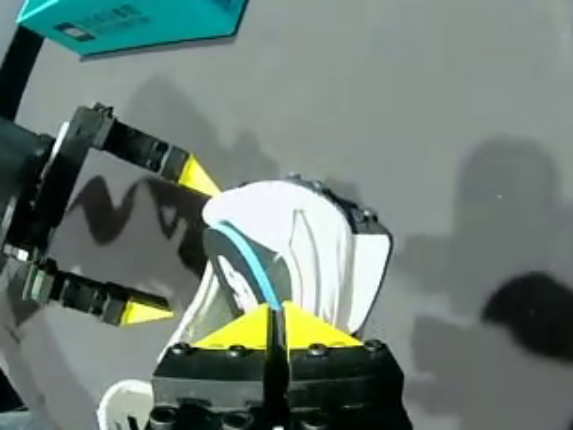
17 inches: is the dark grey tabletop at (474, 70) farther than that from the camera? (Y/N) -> N
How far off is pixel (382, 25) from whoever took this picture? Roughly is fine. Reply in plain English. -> Seen from the camera, pixel (382, 25) lies at a depth of 30 centimeters.
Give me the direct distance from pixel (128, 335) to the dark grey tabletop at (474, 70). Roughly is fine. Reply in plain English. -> As the crow flies, pixel (128, 335) to the dark grey tabletop at (474, 70) is 42 centimeters.
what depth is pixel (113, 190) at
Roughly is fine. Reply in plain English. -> The range from the camera to pixel (113, 190) is 46 centimeters.
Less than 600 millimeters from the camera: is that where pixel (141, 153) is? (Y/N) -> Y
